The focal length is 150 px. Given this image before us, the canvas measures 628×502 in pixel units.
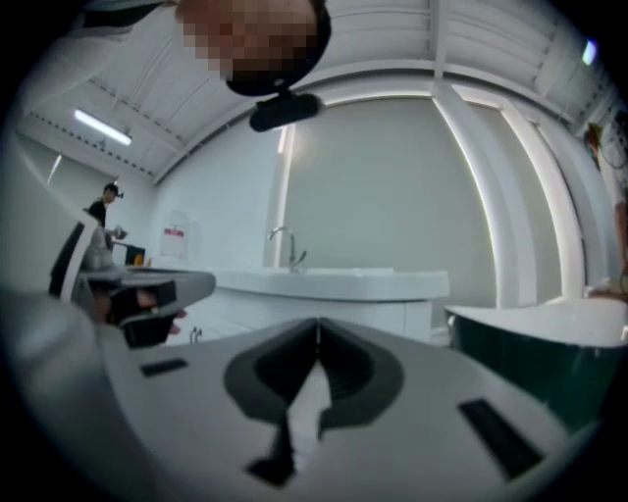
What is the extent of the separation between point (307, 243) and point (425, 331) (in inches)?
34.18

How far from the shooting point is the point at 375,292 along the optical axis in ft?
0.802

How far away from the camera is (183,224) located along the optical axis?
118.5 cm

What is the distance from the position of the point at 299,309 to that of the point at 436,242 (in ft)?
2.910

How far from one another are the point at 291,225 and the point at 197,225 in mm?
1047

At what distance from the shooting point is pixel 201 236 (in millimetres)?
1201

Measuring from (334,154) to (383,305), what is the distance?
1201 mm

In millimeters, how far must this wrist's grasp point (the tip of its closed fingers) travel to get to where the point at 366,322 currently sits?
188

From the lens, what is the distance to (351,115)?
1.097 metres

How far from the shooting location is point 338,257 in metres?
0.931

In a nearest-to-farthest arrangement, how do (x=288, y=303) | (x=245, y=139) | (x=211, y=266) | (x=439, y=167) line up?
(x=288, y=303), (x=439, y=167), (x=211, y=266), (x=245, y=139)

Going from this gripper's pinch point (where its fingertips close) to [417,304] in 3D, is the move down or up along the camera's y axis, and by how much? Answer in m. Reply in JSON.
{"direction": "down", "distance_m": 0.045}

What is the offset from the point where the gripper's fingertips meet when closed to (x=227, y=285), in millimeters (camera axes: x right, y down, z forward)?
(-221, 43, 233)

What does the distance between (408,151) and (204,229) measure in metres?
1.852

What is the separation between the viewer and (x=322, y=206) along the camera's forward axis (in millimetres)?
1029

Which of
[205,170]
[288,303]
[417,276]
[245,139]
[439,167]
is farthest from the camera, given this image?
[205,170]

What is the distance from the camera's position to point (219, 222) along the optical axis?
3.737 ft

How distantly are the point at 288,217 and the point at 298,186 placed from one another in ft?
0.871

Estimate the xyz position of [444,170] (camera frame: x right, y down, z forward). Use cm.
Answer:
(90.0, -54.9, 76.8)

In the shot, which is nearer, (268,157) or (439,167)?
(439,167)

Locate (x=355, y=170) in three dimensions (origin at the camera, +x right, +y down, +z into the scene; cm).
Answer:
(28.8, -57.4, 99.0)

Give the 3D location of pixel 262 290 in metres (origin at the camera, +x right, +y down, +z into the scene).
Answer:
(-0.118, 0.093, 0.308)

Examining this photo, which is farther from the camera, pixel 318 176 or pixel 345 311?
pixel 318 176

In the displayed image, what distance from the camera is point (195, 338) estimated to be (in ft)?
1.208

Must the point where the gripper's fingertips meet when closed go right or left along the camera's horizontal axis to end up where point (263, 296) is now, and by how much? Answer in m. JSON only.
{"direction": "left", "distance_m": 0.115}

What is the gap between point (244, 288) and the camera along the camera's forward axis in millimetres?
322

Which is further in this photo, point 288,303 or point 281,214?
point 281,214
